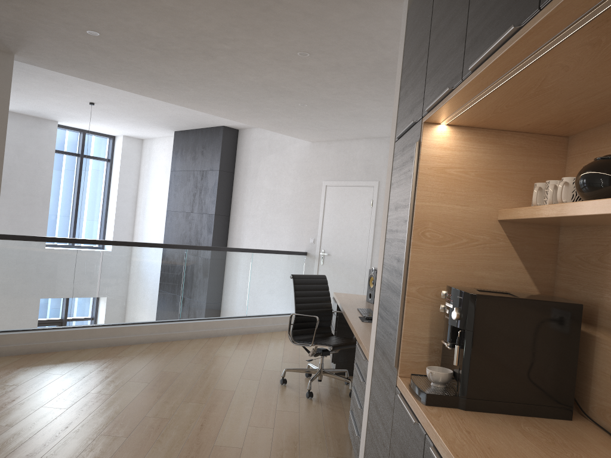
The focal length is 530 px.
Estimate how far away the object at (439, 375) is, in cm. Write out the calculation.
Edge pixels: (426, 374), (452, 374)
Real size: about 9.5 cm
Size in the image = 452 - 426 = 26 px
Distance from the camera = focal length * real size / size in the image = 530 * 9.5 / 26 = 193.7 cm
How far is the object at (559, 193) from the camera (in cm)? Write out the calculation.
Edge pixels: (531, 205), (581, 198)
Real size: about 18.1 cm
Size in the image = sqrt((581 - 531)^2 + (205 - 198)^2) = 50 px
Distance from the camera = focal length * real size / size in the image = 530 * 18.1 / 50 = 191.9 cm
